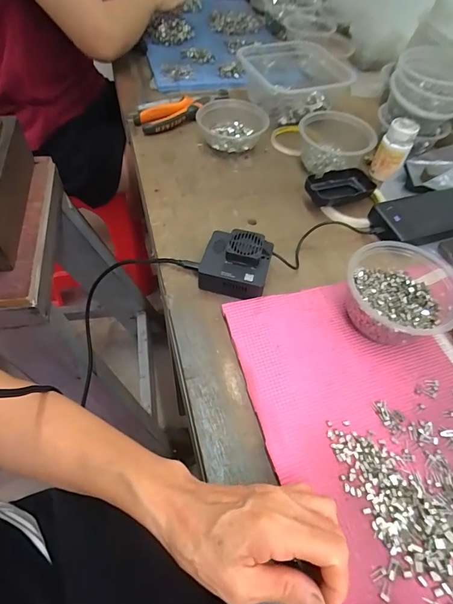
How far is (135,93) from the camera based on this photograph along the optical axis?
692 mm

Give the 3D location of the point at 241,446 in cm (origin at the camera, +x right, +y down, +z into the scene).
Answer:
(1.4, 13.3, 33.1)

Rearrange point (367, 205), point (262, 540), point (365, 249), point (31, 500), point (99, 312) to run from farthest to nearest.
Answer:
point (99, 312)
point (367, 205)
point (31, 500)
point (365, 249)
point (262, 540)

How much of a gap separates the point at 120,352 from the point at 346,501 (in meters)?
0.968

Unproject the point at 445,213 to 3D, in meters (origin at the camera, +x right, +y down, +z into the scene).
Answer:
(0.295, -0.119, 0.483)

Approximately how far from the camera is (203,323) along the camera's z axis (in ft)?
1.323

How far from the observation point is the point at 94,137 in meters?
0.750

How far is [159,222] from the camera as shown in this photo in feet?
1.586

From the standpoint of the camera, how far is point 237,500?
241 millimetres

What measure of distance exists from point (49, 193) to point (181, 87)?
330 millimetres

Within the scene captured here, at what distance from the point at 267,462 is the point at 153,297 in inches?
37.55

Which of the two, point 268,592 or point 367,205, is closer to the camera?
point 268,592

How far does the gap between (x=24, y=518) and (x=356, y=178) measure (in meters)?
0.621

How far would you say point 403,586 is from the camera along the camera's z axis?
0.268m

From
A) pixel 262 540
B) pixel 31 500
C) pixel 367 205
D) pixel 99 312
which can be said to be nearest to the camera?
pixel 262 540

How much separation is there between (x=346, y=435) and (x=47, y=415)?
26.5cm

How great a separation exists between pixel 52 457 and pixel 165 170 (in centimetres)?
42.9

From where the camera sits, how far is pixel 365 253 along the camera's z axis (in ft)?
1.278

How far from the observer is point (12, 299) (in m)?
0.446

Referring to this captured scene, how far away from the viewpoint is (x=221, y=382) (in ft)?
1.198

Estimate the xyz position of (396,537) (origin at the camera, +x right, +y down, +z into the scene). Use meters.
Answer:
(0.135, 0.187, 0.285)

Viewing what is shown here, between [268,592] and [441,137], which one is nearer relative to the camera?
[268,592]

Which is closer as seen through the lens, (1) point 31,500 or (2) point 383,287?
(2) point 383,287
